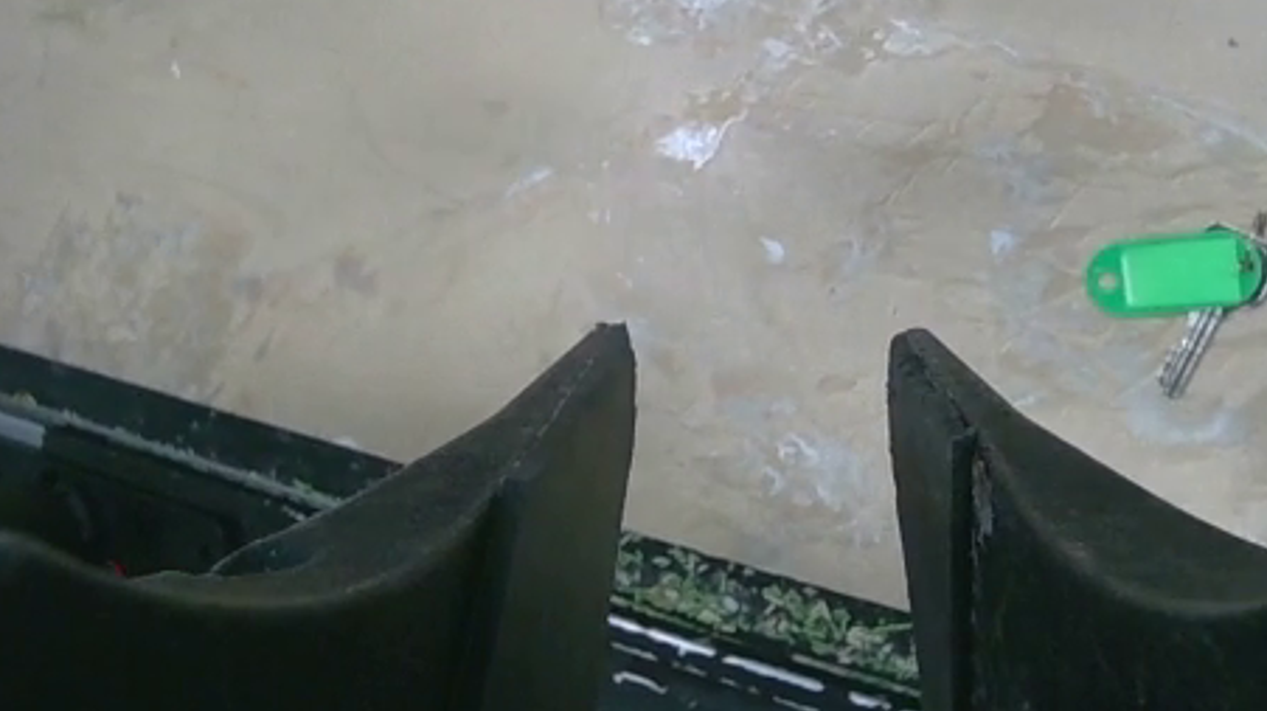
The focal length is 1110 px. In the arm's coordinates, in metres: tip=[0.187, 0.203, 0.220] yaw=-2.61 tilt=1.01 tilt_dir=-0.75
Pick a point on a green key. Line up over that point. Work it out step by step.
Green key: at (1147, 276)
Where the gripper would land: (1043, 325)
Gap right in the picture ≈ 0.031 m
Gap up in the picture ≈ 0.015 m
Picture right, in the arm's axes = (cos(yaw), sin(yaw)) = (cos(-2.61), sin(-2.61)) = (-0.862, -0.507)
Picture up, in the arm's axes = (-sin(yaw), cos(yaw)) = (0.507, -0.862)
Move = gap right × picture right + gap up × picture up = 0.031 × (-0.862, -0.507) + 0.015 × (0.507, -0.862) = (-0.019, -0.029) m
Target = tip + move = (0.187, 0.203) + (-0.019, -0.029) = (0.168, 0.174) m
Distance to move = √((-0.019)² + (-0.029)²) = 0.035 m
Lined up to begin with (within 0.02 m)? 0.035 ≥ 0.02, so no
